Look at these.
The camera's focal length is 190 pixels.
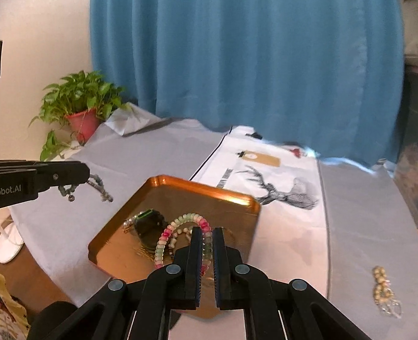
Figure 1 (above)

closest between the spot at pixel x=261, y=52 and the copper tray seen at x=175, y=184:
The copper tray seen at x=175, y=184
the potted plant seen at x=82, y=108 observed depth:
0.58 meters
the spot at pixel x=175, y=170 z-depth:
0.48 meters
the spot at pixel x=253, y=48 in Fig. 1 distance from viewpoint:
0.51 meters
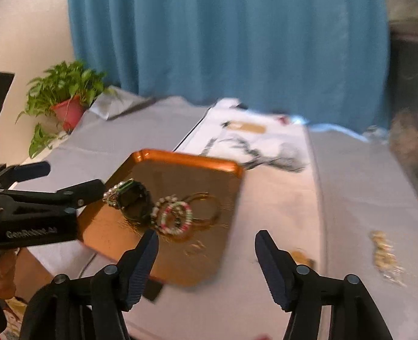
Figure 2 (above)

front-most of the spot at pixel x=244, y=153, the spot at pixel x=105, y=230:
The spot at pixel x=105, y=230
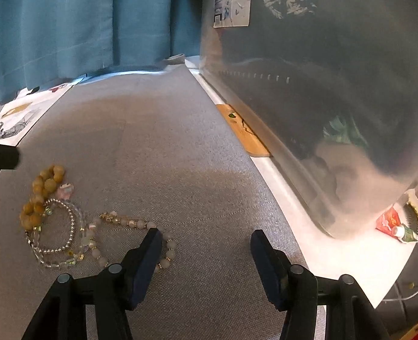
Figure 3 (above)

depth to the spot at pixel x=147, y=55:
0.44 meters
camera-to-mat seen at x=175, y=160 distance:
0.18 meters
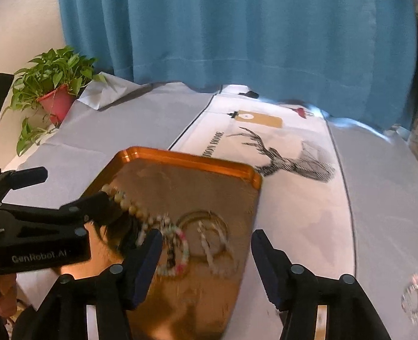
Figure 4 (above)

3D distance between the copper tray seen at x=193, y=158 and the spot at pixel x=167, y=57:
0.46 meters
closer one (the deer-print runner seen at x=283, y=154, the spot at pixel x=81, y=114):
The deer-print runner seen at x=283, y=154
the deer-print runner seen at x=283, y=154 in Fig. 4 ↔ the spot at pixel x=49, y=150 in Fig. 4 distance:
0.61 meters
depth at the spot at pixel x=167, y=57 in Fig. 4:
0.55 meters
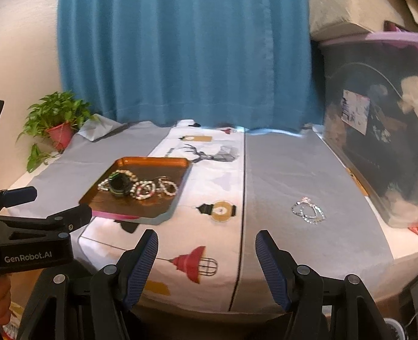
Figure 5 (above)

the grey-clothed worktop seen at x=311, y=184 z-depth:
0.44 meters
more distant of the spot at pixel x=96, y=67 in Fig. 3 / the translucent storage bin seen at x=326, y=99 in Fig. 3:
The spot at pixel x=96, y=67 in Fig. 3
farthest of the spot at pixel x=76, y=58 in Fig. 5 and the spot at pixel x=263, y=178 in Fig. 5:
The spot at pixel x=76, y=58 in Fig. 5
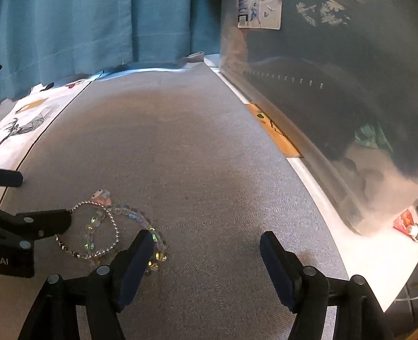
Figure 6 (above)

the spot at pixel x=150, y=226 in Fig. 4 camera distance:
0.22 meters
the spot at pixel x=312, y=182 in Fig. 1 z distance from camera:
0.43 meters
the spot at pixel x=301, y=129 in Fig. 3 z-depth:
0.16 meters
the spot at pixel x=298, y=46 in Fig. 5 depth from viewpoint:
0.56 meters
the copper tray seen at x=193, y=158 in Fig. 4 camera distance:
0.30 meters
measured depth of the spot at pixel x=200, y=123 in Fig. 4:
0.41 meters
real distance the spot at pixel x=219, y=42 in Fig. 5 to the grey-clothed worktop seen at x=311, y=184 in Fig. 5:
0.61 meters
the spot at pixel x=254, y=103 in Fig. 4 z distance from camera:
0.49 meters
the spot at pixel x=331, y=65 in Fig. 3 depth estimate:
0.10 meters
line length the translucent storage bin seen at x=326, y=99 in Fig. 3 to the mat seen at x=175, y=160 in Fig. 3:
0.15 meters
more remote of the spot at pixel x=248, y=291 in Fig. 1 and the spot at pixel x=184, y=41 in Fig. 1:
The spot at pixel x=184, y=41 in Fig. 1
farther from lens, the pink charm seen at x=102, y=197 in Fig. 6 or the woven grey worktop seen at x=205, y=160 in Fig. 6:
The woven grey worktop
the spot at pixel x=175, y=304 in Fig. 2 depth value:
0.17 meters
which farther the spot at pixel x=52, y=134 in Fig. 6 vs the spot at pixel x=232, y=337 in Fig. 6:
The spot at pixel x=52, y=134 in Fig. 6
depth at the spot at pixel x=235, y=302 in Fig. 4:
0.15 meters
